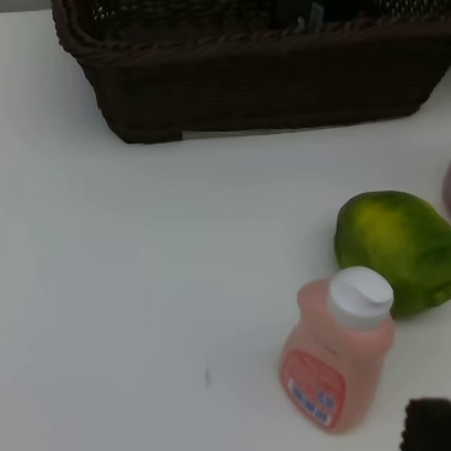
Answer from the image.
> How far is it, along the gripper's heading, from the fingertips to the pink bottle near (336, 353)?
About 8.0 inches.
> Is the pink bottle near (336, 353) further left than the gripper is? True or false?
False.
